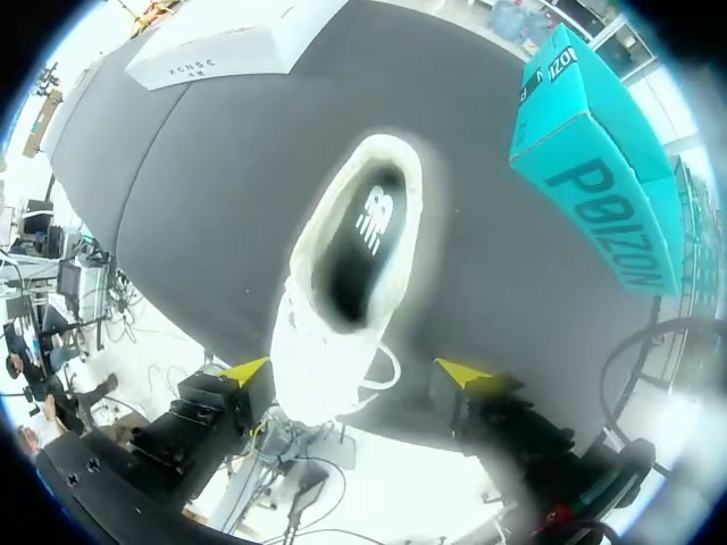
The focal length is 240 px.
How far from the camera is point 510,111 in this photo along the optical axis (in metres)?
0.240

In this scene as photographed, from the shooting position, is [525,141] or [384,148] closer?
[384,148]

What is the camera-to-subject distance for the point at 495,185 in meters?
0.248

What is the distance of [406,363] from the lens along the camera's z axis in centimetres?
26.3

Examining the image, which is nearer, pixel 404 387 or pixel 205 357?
pixel 404 387

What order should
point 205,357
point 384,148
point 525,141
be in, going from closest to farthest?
point 384,148 < point 525,141 < point 205,357

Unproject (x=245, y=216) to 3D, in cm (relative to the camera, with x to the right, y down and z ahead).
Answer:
(-13.1, -7.0, 25.9)

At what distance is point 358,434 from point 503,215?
1089 mm

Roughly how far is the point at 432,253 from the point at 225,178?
0.888ft

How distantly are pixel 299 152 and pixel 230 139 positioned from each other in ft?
0.363

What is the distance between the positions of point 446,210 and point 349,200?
12.3 cm

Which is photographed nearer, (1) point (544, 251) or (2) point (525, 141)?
(2) point (525, 141)

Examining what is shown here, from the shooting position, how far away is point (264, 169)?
25.6 centimetres

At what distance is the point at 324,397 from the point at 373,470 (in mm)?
1386

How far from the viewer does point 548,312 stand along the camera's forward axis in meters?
0.254

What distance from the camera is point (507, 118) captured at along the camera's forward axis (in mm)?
241

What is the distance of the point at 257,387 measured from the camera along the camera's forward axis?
0.089 meters

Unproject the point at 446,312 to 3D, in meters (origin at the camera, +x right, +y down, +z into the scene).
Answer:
(0.104, 0.043, 0.259)

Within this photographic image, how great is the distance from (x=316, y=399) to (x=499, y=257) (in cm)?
25.7

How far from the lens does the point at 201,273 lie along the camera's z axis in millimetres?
265

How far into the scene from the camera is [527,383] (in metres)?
0.261

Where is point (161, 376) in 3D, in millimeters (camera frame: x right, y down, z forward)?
(-1281, 668, 1087)

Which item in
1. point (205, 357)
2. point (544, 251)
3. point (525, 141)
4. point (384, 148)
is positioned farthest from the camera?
point (205, 357)
